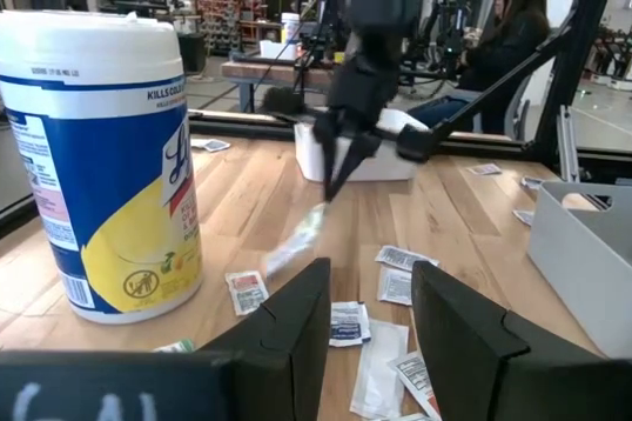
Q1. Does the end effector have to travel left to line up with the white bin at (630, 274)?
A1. no

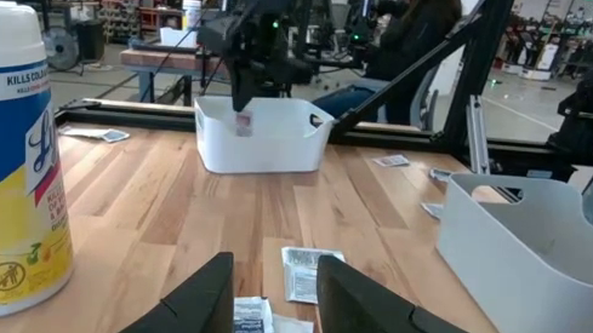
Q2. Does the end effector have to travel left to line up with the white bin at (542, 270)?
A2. no

